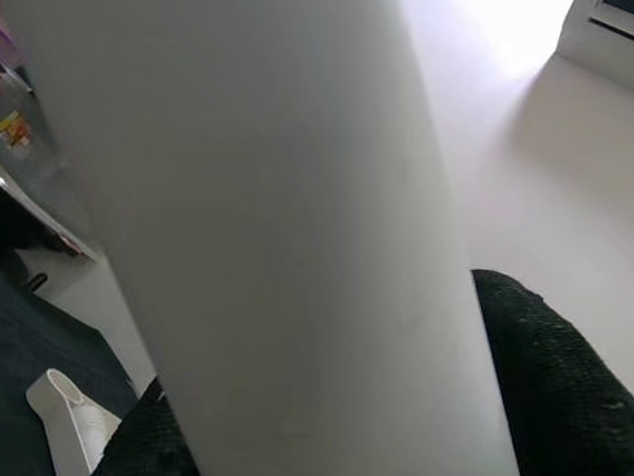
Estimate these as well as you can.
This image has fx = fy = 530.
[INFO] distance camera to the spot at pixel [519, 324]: 70 mm.
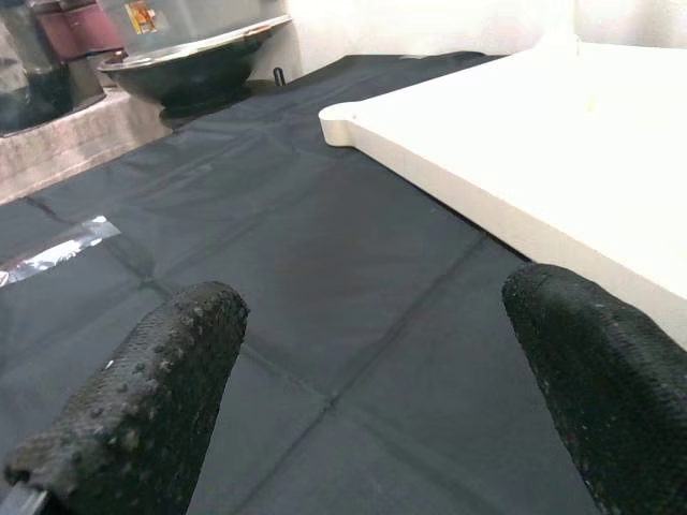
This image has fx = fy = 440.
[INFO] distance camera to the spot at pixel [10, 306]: 355 mm.
